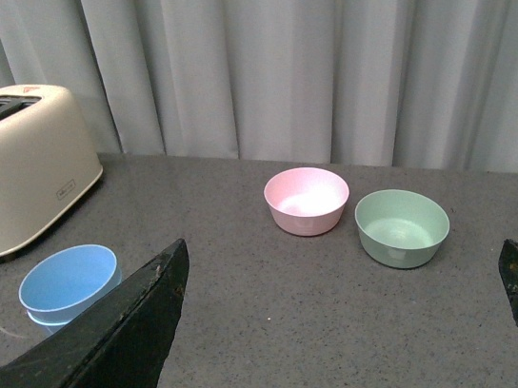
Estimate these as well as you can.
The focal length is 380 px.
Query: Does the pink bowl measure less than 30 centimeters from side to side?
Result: Yes.
